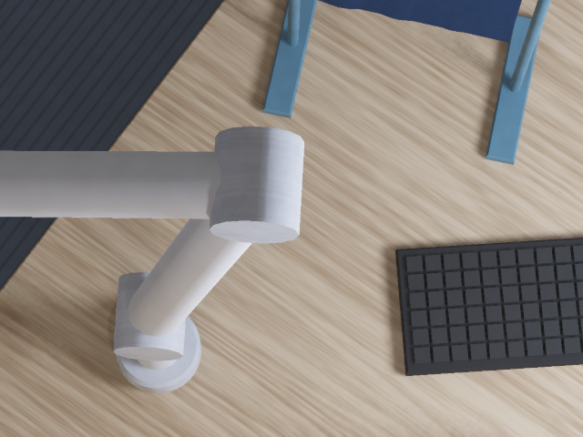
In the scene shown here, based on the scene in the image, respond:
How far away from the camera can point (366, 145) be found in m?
2.334

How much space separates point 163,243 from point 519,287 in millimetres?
367

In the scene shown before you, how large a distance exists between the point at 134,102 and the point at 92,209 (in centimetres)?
133.0

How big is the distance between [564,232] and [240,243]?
2.210 feet

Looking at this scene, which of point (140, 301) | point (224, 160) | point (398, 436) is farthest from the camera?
point (398, 436)

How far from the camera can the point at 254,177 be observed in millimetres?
1617

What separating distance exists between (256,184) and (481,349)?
700 mm

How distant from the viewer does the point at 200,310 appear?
2287mm

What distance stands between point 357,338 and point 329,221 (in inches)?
4.95

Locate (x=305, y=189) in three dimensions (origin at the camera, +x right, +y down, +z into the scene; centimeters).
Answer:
(1.5, -3.0, 232.1)

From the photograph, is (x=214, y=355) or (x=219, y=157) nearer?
(x=219, y=157)

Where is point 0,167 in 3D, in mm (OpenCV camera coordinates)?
(-217, -38, 1677)

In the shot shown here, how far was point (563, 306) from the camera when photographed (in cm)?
227.5

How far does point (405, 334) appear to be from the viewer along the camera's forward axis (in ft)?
7.445

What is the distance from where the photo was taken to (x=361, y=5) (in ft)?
7.125

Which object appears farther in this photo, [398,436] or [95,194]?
[398,436]

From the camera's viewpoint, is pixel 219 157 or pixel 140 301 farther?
pixel 140 301

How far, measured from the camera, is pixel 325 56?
2359mm

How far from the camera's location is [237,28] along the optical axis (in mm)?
2365

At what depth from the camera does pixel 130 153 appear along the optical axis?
5.463 feet

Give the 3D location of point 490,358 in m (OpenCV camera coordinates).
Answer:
(0.200, 0.141, 2.261)

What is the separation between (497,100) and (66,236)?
1.540 ft

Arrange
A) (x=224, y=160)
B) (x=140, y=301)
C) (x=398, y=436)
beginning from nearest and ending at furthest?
(x=224, y=160)
(x=140, y=301)
(x=398, y=436)
